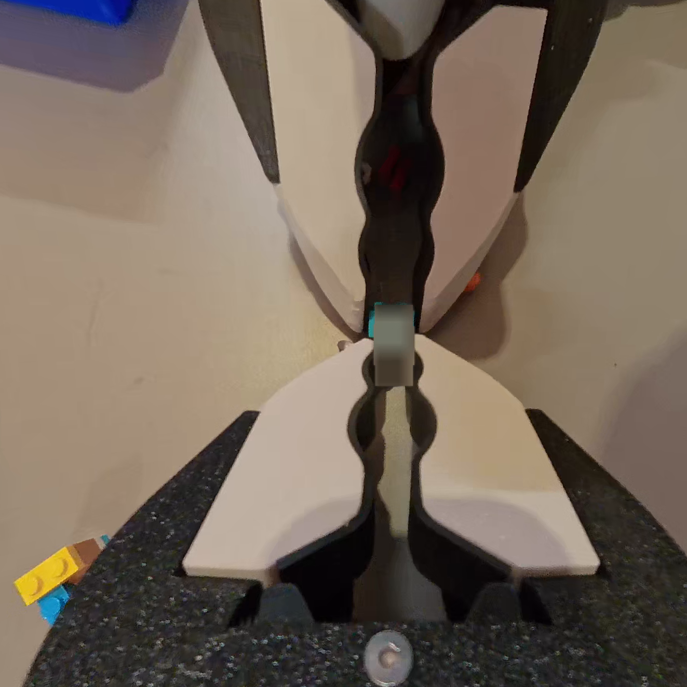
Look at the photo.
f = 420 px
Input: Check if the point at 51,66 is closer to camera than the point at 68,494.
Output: Nope
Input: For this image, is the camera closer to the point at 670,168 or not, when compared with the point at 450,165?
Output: Nope
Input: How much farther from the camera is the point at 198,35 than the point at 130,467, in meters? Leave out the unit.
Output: 0.050
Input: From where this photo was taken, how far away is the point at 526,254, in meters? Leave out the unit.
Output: 0.165
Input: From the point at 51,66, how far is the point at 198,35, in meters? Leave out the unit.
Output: 0.063
